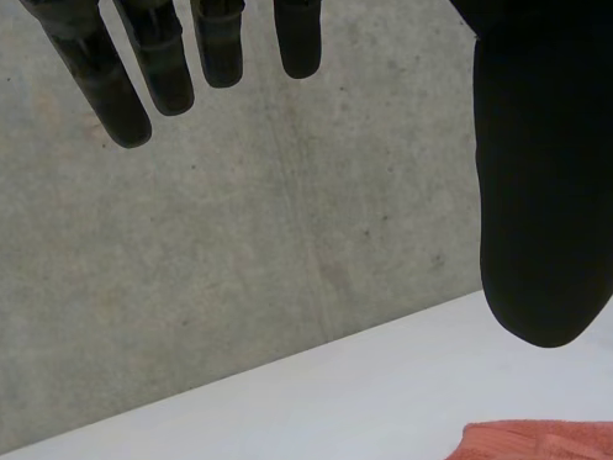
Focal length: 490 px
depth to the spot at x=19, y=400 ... 26.2 in.
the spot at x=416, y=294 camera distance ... 31.8 in.
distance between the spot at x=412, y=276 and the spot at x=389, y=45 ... 14.7 in.
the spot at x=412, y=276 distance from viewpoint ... 31.6 in.
